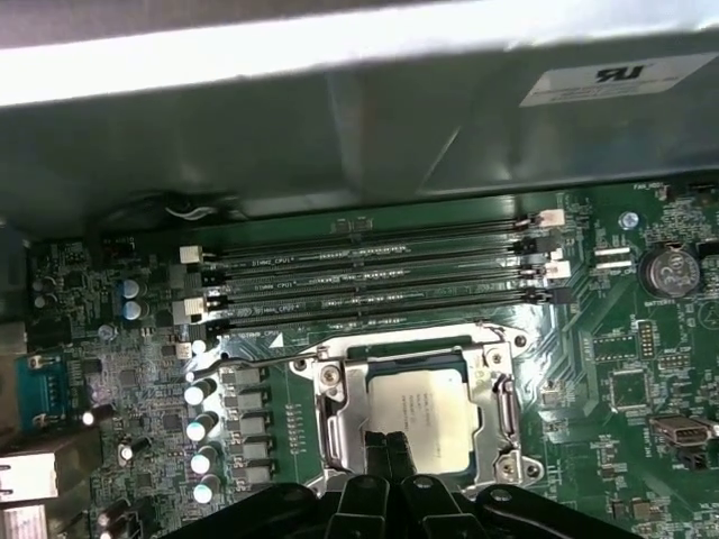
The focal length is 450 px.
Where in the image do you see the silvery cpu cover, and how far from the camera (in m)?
(354, 410), 0.183 m

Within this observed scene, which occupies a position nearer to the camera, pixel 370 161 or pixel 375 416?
pixel 370 161

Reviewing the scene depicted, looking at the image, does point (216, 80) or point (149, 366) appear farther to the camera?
point (149, 366)

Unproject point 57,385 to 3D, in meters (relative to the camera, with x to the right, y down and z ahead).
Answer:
(-0.129, 0.047, 0.187)

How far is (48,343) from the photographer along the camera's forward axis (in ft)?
0.584

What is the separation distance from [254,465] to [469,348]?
10.2 centimetres

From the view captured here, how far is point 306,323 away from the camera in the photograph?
7.47 inches

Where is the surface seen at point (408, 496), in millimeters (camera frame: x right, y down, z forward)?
(11, 52, 104)

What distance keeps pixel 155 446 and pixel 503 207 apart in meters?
0.182

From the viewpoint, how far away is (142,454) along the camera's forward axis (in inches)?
7.50

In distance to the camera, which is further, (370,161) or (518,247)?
(518,247)

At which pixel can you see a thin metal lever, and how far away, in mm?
(265, 362), 189 mm

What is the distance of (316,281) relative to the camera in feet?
0.621

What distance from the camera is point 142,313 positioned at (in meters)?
0.189

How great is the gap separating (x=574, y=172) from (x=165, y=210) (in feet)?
0.509

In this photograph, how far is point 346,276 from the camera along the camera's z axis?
189mm

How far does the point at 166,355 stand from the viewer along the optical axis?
19.0cm

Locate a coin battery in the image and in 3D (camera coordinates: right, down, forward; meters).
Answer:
[671,271], at (0.130, -0.002, 0.184)

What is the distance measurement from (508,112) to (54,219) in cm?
15.4

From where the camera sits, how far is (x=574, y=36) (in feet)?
0.140
